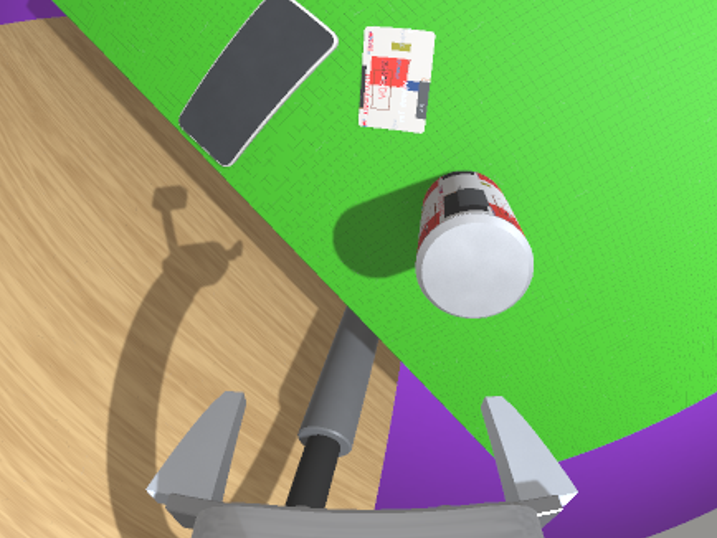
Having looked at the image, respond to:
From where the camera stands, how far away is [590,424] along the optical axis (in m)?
0.394

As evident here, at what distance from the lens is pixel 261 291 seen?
29.63 inches

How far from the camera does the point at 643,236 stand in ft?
0.849

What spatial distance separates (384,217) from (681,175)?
29.4 centimetres

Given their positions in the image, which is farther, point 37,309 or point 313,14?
point 37,309

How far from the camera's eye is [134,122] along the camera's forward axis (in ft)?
2.252

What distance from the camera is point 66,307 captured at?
0.398 m

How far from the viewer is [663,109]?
0.652 ft

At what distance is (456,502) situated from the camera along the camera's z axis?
185.3 centimetres

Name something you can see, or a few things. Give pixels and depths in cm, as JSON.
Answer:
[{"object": "card", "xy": [395, 78], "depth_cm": 24.9}, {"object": "phone", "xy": [255, 76], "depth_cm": 25.9}, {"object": "can", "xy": [471, 248], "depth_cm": 19.4}]

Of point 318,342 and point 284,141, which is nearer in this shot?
point 284,141

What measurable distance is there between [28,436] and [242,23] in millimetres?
524

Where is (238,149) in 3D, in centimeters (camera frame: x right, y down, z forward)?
(-10.8, -11.2, 29.7)

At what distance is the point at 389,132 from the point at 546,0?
0.577ft

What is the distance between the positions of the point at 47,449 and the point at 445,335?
1.725 feet

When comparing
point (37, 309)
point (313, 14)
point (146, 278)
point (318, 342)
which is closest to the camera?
point (313, 14)

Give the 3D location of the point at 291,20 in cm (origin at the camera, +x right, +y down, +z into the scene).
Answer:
(-5.2, -20.2, 23.0)

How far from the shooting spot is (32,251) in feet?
1.253
